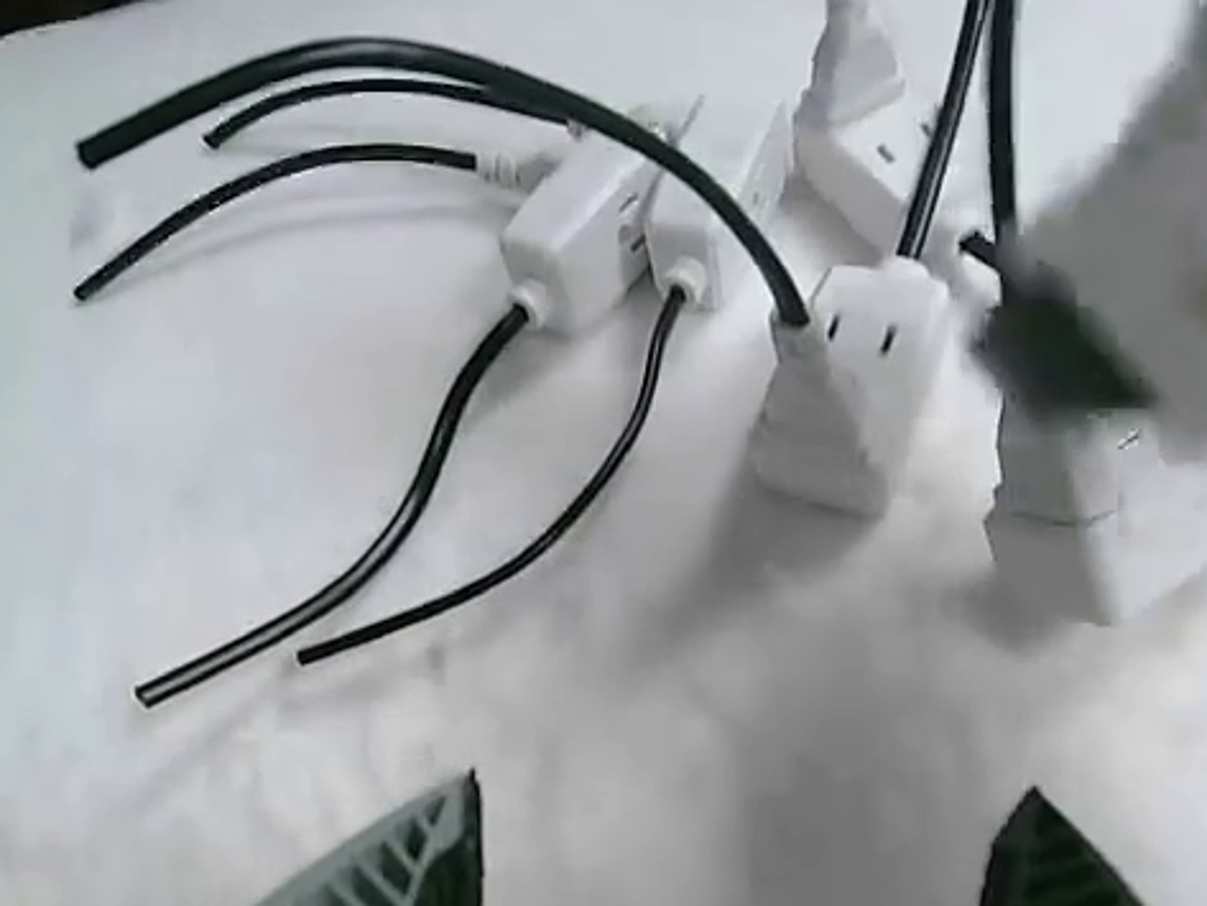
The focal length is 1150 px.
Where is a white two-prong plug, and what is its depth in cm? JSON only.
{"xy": [856, 373], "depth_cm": 23.0}
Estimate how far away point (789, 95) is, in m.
0.317
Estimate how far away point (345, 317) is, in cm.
30.6
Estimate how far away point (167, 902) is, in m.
0.228
